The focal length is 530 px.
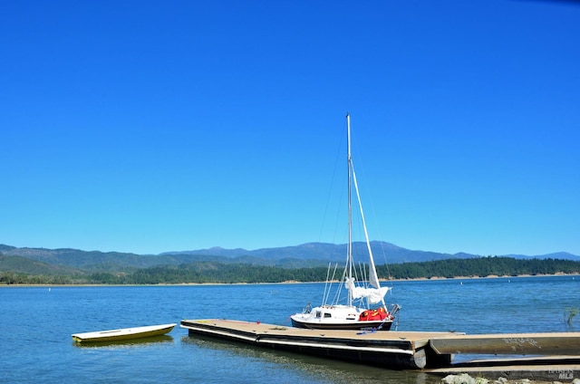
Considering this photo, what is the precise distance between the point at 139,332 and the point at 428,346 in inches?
1019

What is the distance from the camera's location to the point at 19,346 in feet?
141

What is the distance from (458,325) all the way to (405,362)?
78.4ft

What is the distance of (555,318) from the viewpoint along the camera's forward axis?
52.1m

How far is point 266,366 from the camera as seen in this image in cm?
3142

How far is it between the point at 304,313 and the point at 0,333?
30543 millimetres

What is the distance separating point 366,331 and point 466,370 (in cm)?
987

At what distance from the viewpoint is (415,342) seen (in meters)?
27.8

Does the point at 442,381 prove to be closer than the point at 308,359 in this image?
Yes

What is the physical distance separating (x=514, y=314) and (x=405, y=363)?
121ft

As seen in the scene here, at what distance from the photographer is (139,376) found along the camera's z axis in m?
29.8

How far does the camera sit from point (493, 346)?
85.8 feet

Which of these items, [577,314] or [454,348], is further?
[577,314]

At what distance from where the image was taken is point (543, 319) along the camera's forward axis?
5175cm

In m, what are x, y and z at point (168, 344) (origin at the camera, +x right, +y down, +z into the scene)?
(-9.71, 12.17, 42.25)

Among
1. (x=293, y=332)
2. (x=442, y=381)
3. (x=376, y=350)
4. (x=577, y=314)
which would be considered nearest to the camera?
(x=442, y=381)

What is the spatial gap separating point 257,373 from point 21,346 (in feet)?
80.2

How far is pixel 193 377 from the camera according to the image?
1152 inches

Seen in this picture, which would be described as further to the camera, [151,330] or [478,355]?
[151,330]

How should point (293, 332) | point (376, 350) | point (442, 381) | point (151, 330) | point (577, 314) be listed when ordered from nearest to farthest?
point (442, 381) < point (376, 350) < point (293, 332) < point (151, 330) < point (577, 314)

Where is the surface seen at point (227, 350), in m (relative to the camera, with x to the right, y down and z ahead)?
(-4.59, 11.52, 38.62)

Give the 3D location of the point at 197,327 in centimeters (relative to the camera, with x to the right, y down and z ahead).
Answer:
(-822, 1198, 4691)

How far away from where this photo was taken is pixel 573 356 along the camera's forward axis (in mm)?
24938
